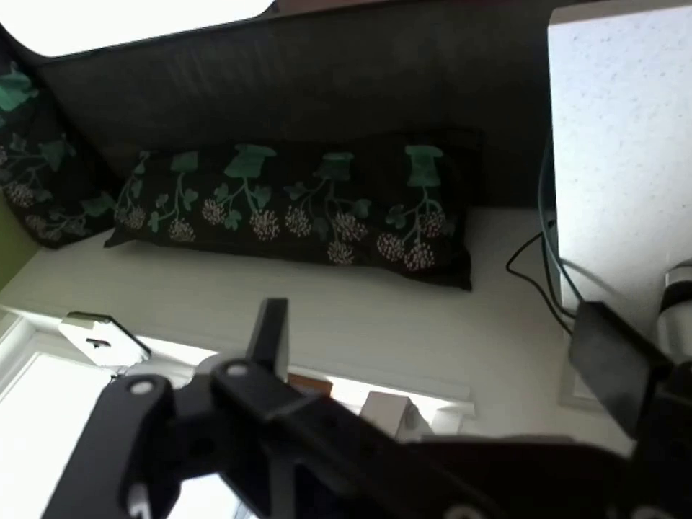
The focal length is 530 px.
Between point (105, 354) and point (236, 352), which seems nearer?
point (236, 352)

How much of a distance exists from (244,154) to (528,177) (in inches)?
27.40

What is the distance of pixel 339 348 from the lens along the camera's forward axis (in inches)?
44.79

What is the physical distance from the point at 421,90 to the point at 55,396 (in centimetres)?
122.7

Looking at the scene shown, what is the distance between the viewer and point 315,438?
8.6 centimetres

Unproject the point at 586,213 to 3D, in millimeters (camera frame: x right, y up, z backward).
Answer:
(324, 63, -725)

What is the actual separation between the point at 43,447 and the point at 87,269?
513 millimetres

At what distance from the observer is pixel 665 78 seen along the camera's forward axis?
0.561 metres

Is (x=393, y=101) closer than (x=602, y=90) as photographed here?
No

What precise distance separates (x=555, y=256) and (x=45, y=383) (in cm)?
136.7

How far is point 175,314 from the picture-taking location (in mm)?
1329

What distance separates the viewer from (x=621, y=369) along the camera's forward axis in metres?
0.135

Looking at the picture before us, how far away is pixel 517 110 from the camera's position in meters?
1.053

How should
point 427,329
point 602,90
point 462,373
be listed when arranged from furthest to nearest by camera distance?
point 427,329 → point 462,373 → point 602,90

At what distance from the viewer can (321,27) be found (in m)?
1.084

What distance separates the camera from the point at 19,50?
1427 millimetres

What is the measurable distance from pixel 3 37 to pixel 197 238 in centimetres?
73.8

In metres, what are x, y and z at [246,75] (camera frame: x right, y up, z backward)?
(-0.237, 0.436, -1.245)

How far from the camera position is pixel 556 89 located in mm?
612

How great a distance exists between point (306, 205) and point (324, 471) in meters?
1.160

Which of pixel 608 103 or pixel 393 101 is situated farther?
pixel 393 101

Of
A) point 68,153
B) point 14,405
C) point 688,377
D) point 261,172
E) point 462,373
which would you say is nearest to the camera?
point 688,377

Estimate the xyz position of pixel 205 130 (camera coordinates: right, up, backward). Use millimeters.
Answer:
(-382, 350, -1429)
